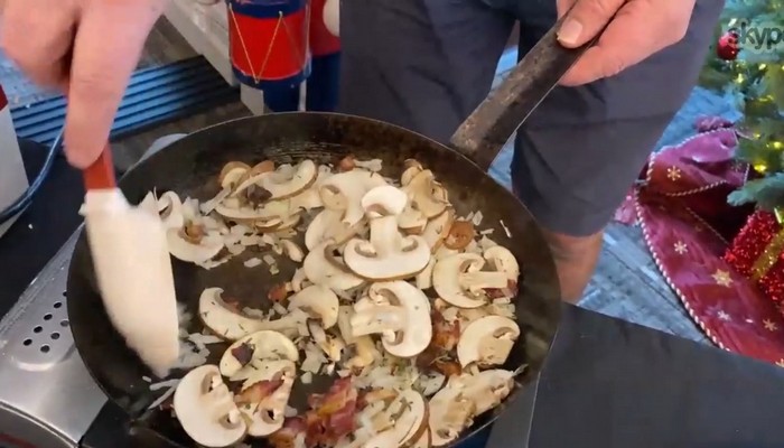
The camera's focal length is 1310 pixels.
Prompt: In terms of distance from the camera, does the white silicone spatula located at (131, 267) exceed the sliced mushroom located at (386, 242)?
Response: no

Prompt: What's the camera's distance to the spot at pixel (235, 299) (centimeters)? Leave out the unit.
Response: 79.8

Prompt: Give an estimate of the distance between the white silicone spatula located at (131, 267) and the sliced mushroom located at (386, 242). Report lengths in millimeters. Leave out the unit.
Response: 176

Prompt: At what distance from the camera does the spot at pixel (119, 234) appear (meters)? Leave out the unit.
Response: 0.686

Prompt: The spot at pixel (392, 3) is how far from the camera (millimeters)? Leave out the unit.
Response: 920

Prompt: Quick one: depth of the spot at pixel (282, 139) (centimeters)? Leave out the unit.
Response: 85.5

